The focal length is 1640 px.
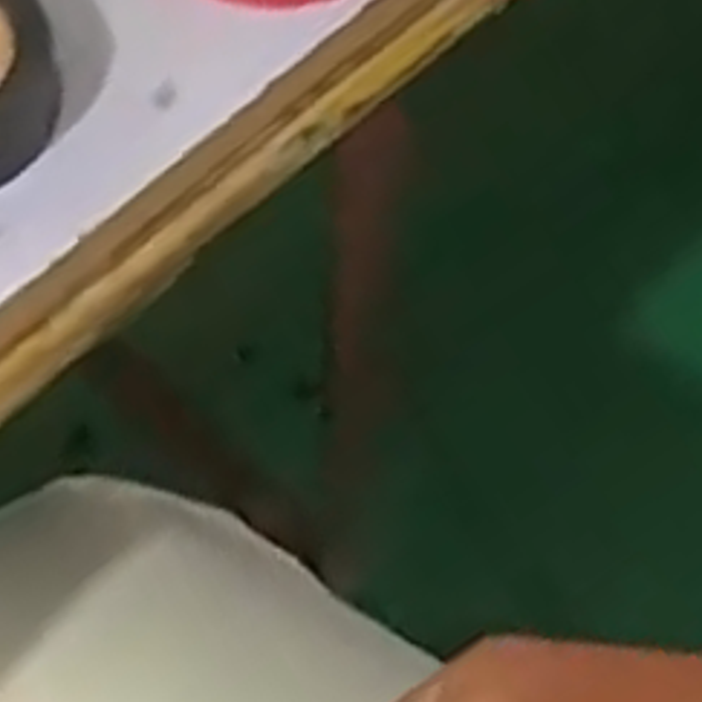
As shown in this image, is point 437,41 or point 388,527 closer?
point 437,41

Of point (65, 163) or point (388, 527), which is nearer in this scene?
point (65, 163)

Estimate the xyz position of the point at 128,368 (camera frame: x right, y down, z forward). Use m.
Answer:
(-0.159, 0.013, 1.173)

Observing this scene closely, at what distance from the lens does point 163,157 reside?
33.4cm

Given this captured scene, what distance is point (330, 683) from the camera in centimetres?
51.5

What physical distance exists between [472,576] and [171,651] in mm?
723

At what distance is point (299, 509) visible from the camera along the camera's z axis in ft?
3.957

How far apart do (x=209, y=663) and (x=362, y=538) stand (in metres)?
0.716

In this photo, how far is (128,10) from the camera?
0.351 metres

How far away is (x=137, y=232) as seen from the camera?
0.337m

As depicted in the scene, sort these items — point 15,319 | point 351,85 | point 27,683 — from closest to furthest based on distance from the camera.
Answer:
point 15,319, point 351,85, point 27,683

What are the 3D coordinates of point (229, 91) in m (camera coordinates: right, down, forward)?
(-0.025, -0.054, 0.339)

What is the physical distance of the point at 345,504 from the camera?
3.948ft

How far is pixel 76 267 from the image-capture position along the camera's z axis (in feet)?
1.079

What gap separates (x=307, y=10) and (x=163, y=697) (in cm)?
22.5

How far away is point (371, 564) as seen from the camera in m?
1.209

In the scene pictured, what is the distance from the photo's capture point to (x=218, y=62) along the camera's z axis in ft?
1.124

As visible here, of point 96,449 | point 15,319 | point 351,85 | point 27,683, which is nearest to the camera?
point 15,319

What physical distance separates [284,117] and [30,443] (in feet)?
2.672

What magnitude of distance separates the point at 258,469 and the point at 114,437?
112 mm

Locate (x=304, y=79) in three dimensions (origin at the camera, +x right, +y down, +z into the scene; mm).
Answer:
(-10, -58, 349)

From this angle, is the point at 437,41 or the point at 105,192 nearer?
the point at 105,192
